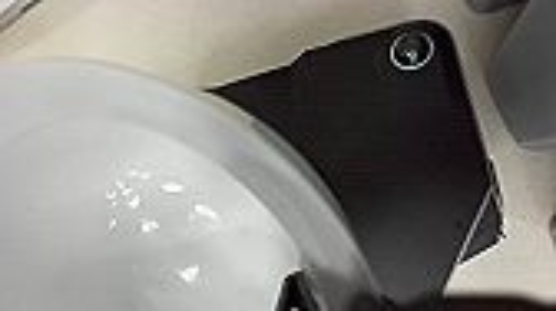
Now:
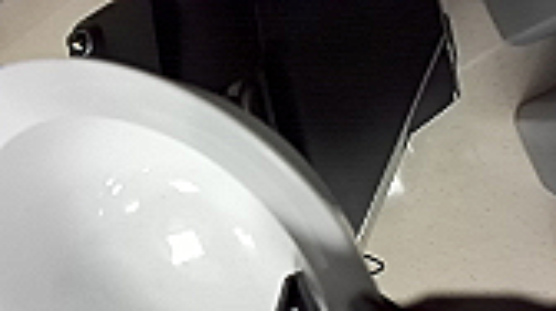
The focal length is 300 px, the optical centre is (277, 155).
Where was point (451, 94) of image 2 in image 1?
[495, 236]
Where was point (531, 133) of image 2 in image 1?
out of view
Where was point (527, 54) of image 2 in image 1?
out of view
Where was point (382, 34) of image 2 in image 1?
[425, 175]
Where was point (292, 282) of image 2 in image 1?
on the gripper
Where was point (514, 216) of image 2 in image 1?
out of view
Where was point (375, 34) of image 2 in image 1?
[418, 174]
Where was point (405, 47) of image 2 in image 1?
[451, 193]
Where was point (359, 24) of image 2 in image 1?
[401, 162]
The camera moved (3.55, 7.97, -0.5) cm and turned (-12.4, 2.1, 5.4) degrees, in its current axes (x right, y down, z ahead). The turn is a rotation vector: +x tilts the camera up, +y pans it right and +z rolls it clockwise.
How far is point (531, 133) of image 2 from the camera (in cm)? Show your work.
In image 1: out of view, so can't triangulate
Estimated depth ≈ 54.4 cm
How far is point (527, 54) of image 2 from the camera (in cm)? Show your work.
In image 1: out of view, so can't triangulate
Estimated depth ≈ 56.7 cm
